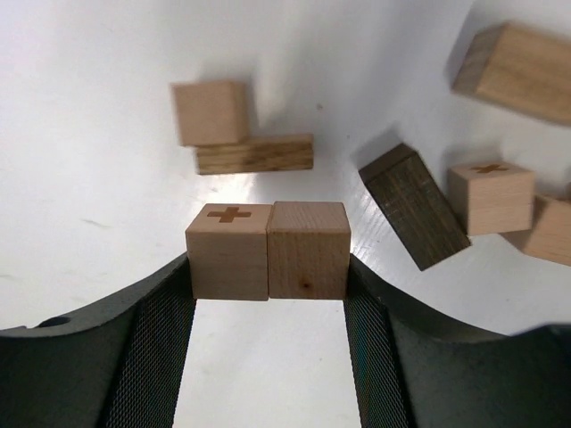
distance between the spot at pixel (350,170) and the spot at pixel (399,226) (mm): 45
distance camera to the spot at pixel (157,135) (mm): 208
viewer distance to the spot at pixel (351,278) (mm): 127
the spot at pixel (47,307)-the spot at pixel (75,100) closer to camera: spot at pixel (75,100)
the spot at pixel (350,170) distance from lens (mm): 204
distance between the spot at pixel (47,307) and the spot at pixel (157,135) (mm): 165
